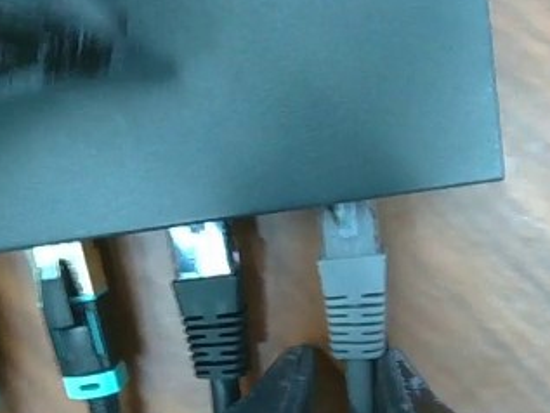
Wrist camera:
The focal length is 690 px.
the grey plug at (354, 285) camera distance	5.1 inches
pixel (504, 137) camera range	5.5 inches
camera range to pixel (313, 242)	5.8 inches
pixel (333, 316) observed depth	5.2 inches
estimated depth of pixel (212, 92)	4.7 inches
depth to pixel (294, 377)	4.8 inches
